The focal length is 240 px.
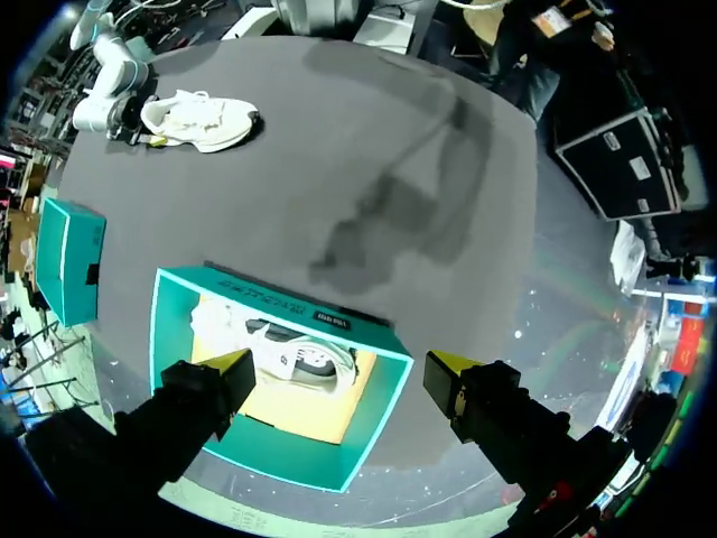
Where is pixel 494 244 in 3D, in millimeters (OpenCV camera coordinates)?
(295, -48, 421)

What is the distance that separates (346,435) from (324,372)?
173 millimetres

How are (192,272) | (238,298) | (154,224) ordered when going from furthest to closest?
(154,224) > (192,272) > (238,298)

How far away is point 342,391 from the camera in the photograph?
29.8cm

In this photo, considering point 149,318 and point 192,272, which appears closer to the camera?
point 192,272

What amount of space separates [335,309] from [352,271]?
0.072m

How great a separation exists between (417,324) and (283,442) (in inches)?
13.99

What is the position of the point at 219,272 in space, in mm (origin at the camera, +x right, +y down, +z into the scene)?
(-233, 8, 377)

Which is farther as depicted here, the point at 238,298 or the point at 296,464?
the point at 296,464

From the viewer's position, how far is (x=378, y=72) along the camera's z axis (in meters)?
0.395

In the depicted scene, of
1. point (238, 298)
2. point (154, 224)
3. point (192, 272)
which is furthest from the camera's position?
point (154, 224)

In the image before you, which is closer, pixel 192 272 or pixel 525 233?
pixel 192 272

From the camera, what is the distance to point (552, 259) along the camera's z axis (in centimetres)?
122.3

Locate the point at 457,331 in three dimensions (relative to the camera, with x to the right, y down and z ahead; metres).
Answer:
(0.211, 0.124, 0.422)

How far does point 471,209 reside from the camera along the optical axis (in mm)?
416

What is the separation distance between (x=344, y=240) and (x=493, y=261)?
0.305m

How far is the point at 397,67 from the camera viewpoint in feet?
1.300

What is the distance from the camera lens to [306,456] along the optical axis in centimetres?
34.5

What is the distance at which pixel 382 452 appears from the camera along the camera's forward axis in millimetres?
421

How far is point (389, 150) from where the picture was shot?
1.327 feet

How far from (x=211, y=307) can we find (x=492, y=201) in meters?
0.564

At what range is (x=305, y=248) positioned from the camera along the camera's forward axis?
1.323ft

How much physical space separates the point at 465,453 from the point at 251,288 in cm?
164.5
